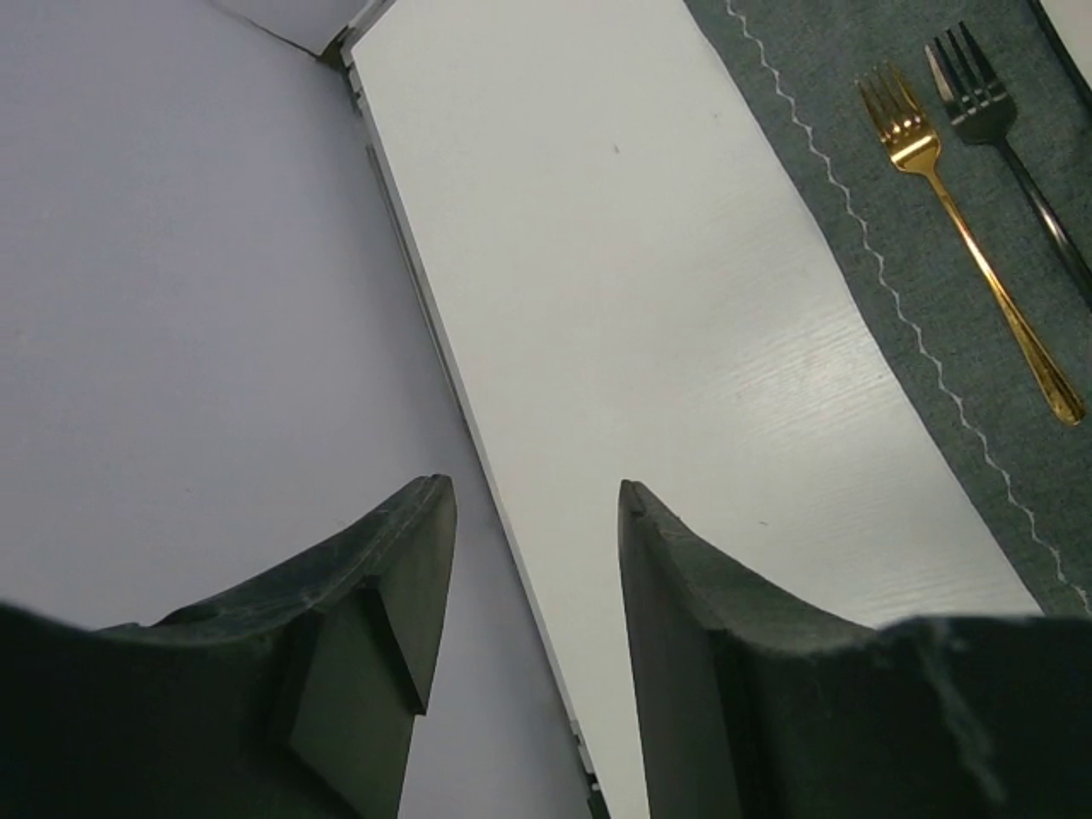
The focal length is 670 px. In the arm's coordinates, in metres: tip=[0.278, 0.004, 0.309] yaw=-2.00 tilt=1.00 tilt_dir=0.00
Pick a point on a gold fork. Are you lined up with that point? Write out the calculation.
Gold fork: at (908, 135)
Spot straight below the gripper: (821, 435)
Offset right in the picture: about 0.045 m
Offset up in the picture: about 0.167 m
Picture right, in the arm's axes = (cos(yaw), sin(yaw)) = (cos(-2.00), sin(-2.00)) = (-0.416, -0.909)
Picture up, in the arm's axes = (-sin(yaw), cos(yaw)) = (0.909, -0.416)
Move = offset right * picture right + offset up * picture up = 0.045 * (-0.416, -0.909) + 0.167 * (0.909, -0.416) = (0.133, -0.110) m
Goal = tip + move = (0.278, 0.004) + (0.133, -0.110) = (0.411, -0.106) m
Distance to move = sqrt(0.133^2 + (-0.110)^2) = 0.173 m
Lined up (within 0.02 m)? 0.173 >= 0.02, so no
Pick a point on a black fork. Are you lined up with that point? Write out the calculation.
Black fork: at (980, 106)
Spot straight below the gripper: (821, 435)
Offset right in the picture: about 0.078 m
Offset up in the picture: about 0.173 m
Picture right, in the arm's axes = (cos(yaw), sin(yaw)) = (cos(-2.00), sin(-2.00)) = (-0.416, -0.909)
Picture up, in the arm's axes = (-sin(yaw), cos(yaw)) = (0.909, -0.416)
Move = offset right * picture right + offset up * picture up = 0.078 * (-0.416, -0.909) + 0.173 * (0.909, -0.416) = (0.125, -0.143) m
Goal = tip + move = (0.278, 0.004) + (0.125, -0.143) = (0.403, -0.139) m
Distance to move = sqrt(0.125^2 + (-0.143)^2) = 0.190 m
Lined up (within 0.02 m)? 0.190 >= 0.02, so no
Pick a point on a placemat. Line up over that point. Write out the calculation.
Placemat: at (794, 55)
Spot straight below the gripper: (821, 435)
Offset right in the picture: about -0.017 m
Offset up in the picture: about 0.227 m
Picture right, in the arm's axes = (cos(yaw), sin(yaw)) = (cos(-2.00), sin(-2.00)) = (-0.416, -0.909)
Picture up, in the arm's axes = (-sin(yaw), cos(yaw)) = (0.909, -0.416)
Move = offset right * picture right + offset up * picture up = -0.017 * (-0.416, -0.909) + 0.227 * (0.909, -0.416) = (0.213, -0.079) m
Goal = tip + move = (0.278, 0.004) + (0.213, -0.079) = (0.491, -0.075) m
Distance to move = sqrt(0.213^2 + (-0.079)^2) = 0.227 m
Lined up before moving (within 0.02 m)? 0.227 >= 0.02, so no
